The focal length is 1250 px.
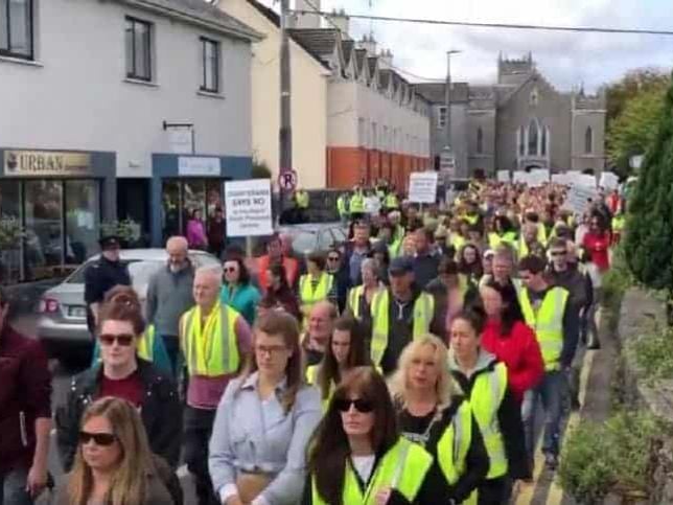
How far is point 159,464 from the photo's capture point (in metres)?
4.46

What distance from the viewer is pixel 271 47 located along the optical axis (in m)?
49.1

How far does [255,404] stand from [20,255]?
1676 cm

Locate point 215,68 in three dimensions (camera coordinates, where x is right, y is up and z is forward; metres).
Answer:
(-2.91, 4.43, 30.01)

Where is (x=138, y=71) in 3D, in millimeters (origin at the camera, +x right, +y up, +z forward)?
(-4143, 3782, 26071)

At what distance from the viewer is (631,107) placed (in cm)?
7065

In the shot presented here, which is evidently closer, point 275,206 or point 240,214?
point 240,214

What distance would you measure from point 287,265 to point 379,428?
9874 millimetres

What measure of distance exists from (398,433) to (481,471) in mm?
867

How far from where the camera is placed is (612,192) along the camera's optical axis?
39765mm

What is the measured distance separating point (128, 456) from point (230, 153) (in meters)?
27.1

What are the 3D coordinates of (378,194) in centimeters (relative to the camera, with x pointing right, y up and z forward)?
(128, 174, 3785)

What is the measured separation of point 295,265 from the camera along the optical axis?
14.7 meters

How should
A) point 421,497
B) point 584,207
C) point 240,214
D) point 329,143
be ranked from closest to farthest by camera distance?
point 421,497 → point 240,214 → point 584,207 → point 329,143

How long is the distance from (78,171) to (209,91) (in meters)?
6.88

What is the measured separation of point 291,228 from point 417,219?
533 centimetres

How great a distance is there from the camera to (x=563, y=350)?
9542 mm

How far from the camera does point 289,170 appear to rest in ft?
91.0

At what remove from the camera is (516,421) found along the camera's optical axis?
638 cm

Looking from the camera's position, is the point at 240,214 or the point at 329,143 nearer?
the point at 240,214

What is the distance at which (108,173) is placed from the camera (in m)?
24.6

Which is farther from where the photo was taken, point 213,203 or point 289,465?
point 213,203

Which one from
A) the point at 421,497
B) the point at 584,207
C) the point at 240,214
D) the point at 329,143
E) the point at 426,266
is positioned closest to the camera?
the point at 421,497
